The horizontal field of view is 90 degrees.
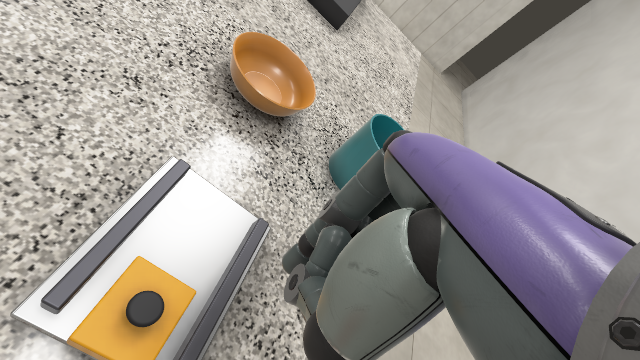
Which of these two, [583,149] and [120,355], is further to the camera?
[583,149]

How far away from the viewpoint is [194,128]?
34.1 centimetres

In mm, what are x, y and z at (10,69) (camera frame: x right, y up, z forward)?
(-249, 89, 257)

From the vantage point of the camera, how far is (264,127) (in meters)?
0.407

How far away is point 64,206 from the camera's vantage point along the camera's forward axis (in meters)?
0.238

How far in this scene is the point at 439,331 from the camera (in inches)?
71.13

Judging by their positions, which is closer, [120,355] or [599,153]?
[120,355]

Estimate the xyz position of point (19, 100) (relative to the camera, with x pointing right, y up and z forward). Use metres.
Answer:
(-0.236, 0.062, 0.251)

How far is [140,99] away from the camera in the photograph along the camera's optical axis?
1.039ft

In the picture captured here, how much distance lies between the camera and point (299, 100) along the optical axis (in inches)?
17.45

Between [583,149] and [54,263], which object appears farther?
[583,149]

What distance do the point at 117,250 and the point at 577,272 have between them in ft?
0.889

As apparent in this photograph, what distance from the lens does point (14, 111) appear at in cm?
24.6

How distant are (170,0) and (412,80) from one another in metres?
0.595

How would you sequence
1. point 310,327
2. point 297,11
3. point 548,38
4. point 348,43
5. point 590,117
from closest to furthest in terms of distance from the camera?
point 310,327 < point 297,11 < point 348,43 < point 590,117 < point 548,38

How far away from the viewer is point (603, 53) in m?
2.727

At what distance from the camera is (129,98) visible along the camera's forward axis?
1.017ft

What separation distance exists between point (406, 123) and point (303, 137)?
31.6 centimetres

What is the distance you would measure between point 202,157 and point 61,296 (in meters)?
0.169

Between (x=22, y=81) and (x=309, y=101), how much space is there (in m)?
0.281

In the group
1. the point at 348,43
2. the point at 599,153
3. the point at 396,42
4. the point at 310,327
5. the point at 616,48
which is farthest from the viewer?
the point at 616,48

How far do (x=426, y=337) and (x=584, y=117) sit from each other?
2.090 metres

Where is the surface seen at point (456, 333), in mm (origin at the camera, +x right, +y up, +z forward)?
(807, -908, 1894)
